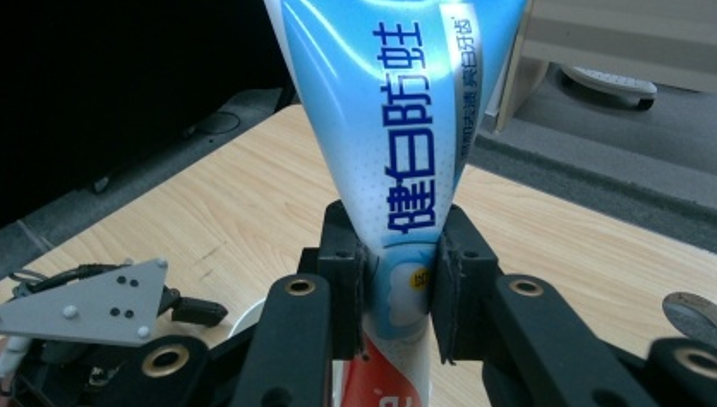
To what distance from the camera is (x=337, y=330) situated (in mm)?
79

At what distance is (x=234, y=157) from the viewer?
509mm

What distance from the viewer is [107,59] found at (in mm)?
1210

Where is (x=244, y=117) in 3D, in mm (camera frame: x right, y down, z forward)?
(-544, -410, 1779)

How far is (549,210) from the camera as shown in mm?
406

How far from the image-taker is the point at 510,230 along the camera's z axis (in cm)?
38.7

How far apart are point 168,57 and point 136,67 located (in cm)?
12.9

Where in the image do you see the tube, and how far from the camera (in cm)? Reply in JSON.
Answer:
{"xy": [398, 127], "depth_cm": 7.3}

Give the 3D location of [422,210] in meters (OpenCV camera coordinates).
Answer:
(0.014, 0.001, 0.079)

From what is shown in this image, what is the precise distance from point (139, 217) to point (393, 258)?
43.7 cm

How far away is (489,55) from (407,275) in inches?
1.94

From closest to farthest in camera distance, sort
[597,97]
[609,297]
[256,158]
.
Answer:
[609,297]
[256,158]
[597,97]

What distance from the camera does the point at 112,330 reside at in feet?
0.630

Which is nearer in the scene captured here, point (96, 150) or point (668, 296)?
point (668, 296)

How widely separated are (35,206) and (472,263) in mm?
1594

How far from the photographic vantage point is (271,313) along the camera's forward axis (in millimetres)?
63

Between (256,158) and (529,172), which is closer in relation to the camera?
(256,158)

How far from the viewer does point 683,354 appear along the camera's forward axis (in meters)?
0.057
